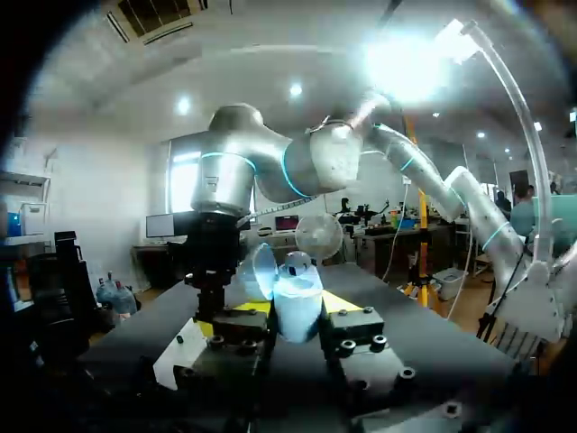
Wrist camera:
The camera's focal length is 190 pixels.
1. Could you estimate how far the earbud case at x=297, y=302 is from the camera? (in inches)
Approx. 3.6 inches
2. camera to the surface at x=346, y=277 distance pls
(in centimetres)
Approx. 57.8 centimetres
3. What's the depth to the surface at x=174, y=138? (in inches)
Approx. 100.8 inches
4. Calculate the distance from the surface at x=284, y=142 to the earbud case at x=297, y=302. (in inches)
Approx. 10.4 inches
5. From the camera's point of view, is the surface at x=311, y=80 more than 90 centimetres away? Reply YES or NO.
YES
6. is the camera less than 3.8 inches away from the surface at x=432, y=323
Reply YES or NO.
NO
